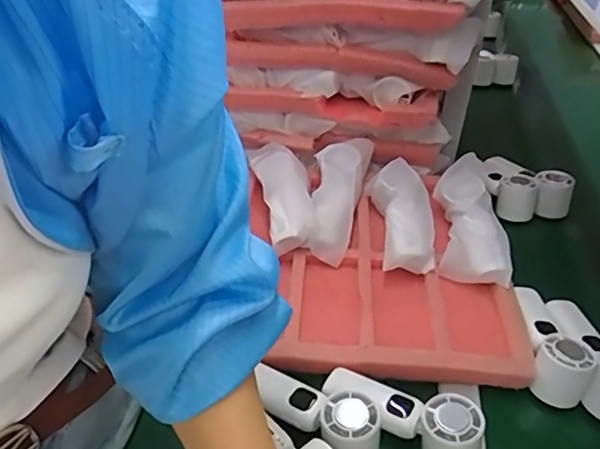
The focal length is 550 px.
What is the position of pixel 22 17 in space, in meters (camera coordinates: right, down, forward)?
(-0.096, -0.072, 0.189)

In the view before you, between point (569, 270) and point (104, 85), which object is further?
point (569, 270)

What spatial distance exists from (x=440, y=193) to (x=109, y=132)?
58.6 centimetres

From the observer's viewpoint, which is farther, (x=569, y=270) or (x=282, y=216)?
(x=569, y=270)

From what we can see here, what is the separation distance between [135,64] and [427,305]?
505mm

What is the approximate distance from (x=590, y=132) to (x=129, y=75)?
4.626 ft

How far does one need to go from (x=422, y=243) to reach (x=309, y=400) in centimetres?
24.8

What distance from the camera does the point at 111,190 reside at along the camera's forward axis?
0.851ft

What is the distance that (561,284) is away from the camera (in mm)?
877

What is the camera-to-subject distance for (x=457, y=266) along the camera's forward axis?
2.232 feet

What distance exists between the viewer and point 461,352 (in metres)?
0.57

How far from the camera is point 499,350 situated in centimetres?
58.1

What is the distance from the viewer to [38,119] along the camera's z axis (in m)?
0.21

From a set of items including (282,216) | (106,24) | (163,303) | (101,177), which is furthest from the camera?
(282,216)

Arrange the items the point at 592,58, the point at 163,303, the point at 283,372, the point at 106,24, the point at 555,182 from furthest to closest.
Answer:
the point at 592,58 → the point at 555,182 → the point at 283,372 → the point at 163,303 → the point at 106,24

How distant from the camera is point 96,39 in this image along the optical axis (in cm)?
19.3

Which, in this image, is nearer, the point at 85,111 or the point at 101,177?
the point at 85,111

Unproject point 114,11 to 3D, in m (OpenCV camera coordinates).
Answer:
(-0.065, -0.075, 0.192)

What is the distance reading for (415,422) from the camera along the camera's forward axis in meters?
0.51

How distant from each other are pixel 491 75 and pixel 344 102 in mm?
547

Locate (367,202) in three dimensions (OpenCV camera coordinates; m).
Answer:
(0.093, -0.031, 0.754)

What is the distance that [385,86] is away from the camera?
74.8cm

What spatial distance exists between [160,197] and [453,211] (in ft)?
1.67
